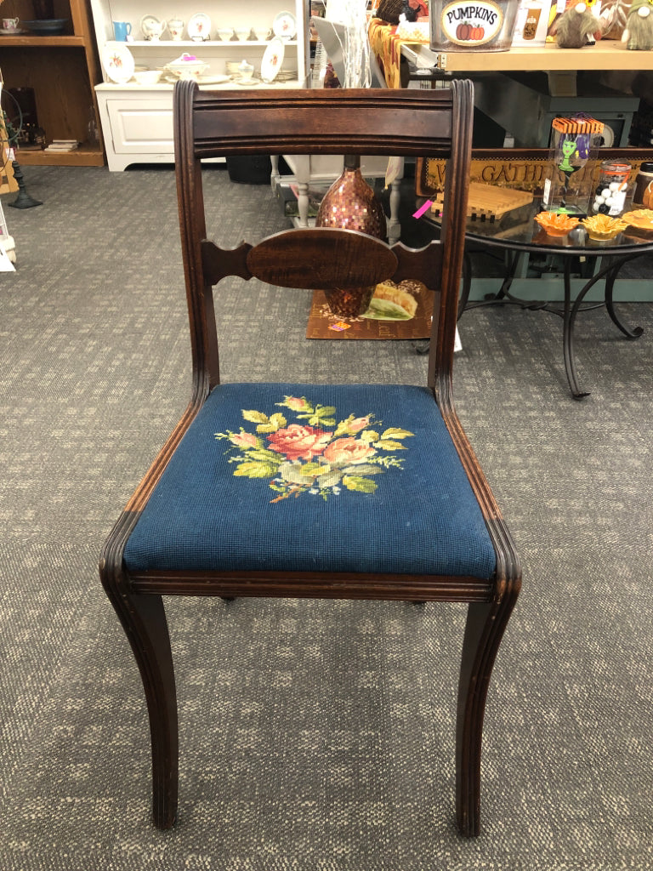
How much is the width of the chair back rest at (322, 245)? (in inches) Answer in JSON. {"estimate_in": 17.5}
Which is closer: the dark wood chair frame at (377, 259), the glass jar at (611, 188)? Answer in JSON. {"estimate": "dark wood chair frame"}
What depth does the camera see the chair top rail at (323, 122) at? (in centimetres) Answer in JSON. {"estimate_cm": 137.0}
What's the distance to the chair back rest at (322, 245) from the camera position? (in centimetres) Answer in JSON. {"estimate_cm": 137.9}
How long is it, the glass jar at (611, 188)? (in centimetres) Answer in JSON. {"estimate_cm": 13.4}
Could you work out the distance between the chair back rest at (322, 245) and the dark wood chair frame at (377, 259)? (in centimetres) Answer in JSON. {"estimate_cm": 7.8}
